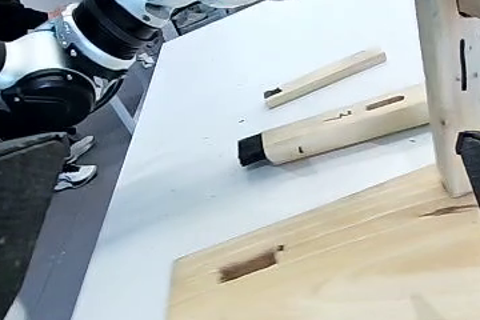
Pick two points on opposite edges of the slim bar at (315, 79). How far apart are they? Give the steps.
Actual span ≈ 13.3 cm
Edge pixels: (265, 101), (383, 52)
Span in the image = √((383 − 265)² + (101 − 52)²) = 128 px
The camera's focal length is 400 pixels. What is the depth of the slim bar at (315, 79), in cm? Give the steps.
Distance from the camera = focal length × actual span / span in the image = 400 × 13.3 / 128 = 41.6 cm
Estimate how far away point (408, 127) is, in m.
0.310
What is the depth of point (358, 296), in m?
0.211
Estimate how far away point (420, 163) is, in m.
0.279
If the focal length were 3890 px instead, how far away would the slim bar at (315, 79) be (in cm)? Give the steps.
Distance from the camera = focal length × actual span / span in the image = 3890 × 13.3 / 128 = 404.2 cm
